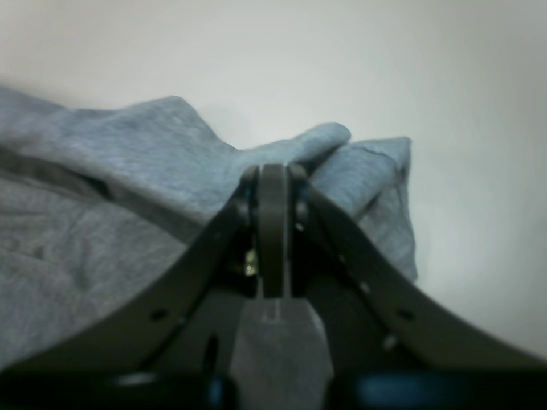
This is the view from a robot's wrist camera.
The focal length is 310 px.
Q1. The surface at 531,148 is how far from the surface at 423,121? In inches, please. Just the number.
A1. 3.9

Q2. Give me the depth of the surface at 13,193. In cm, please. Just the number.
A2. 22.5

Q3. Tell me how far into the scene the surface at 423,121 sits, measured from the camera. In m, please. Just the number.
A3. 0.257

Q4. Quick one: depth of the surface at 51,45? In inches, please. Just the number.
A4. 10.6

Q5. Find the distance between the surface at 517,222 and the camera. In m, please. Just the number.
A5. 0.240

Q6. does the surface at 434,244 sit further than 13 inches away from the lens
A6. no

